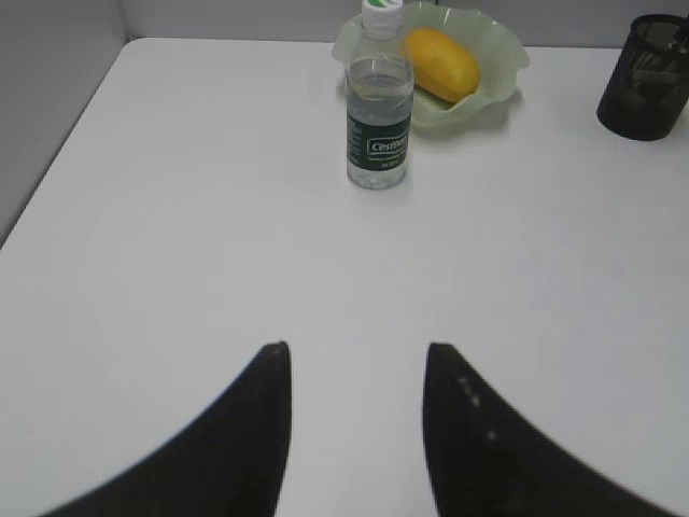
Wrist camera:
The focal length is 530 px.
What's the range from the camera to pixel (280, 116)? (in inches)
23.2 inches.
What's the range from the camera to pixel (174, 113)? (in inches)
23.2 inches.
What's the range from the camera to the mango at (440, 64)? (in inches)
22.8 inches.
What's the range from the camera to pixel (286, 57)? (in inches)
26.4 inches.
What's the range from the camera to pixel (179, 50)? (in inches)
26.7 inches.
What's the range from the camera to pixel (375, 233)? (in inches)
18.7 inches.
distance pixel (280, 116) and the mango at (440, 64)
(in inches)
Straight line: 7.3 inches.
